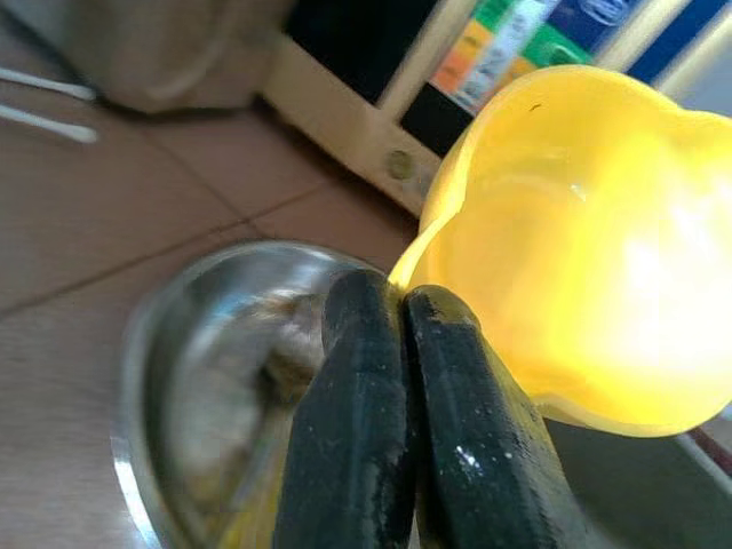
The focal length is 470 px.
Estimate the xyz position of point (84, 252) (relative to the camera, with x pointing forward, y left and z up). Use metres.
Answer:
(0.182, 0.114, 0.009)

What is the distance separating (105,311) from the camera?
16.9 centimetres

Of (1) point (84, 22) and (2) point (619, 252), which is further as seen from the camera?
(1) point (84, 22)

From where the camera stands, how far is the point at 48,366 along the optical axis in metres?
0.145

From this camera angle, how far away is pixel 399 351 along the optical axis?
0.227 feet

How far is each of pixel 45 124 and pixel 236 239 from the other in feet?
0.329

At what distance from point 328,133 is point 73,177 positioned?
0.518 feet

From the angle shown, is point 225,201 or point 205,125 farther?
point 205,125

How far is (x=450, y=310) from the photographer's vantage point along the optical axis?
78 millimetres

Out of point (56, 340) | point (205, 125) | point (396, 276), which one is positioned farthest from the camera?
point (205, 125)

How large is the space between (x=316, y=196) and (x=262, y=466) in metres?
0.190

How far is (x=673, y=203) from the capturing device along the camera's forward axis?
0.167 meters

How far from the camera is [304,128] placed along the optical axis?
318mm

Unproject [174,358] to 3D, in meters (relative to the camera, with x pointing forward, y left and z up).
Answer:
(0.161, 0.069, -0.030)

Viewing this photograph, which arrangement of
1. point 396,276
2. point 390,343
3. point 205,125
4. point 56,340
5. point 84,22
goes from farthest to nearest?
1. point 205,125
2. point 84,22
3. point 56,340
4. point 396,276
5. point 390,343

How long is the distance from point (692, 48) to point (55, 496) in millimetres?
320

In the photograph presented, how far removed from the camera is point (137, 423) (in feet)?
0.476

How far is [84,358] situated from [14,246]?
0.178 feet

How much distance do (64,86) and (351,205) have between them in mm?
178

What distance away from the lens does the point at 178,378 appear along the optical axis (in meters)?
0.164

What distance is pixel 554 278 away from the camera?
176 mm

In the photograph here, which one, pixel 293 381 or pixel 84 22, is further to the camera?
pixel 84 22

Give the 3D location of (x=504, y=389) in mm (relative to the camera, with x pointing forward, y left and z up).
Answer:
(63, -18, -16)
